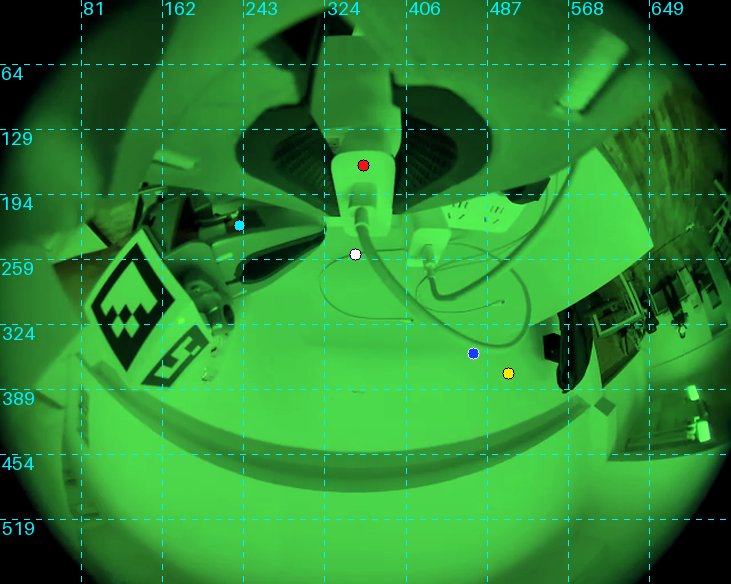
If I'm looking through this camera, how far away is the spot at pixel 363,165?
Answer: around 7.9 centimeters
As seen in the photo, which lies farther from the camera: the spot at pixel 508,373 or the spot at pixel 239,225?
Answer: the spot at pixel 508,373
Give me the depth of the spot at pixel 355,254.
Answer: around 26.4 centimeters
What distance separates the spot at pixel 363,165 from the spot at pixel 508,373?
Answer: around 164.5 centimeters
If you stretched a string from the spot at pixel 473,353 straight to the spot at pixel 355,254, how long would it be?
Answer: around 126.2 centimeters
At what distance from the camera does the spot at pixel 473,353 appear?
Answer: around 110.6 centimeters
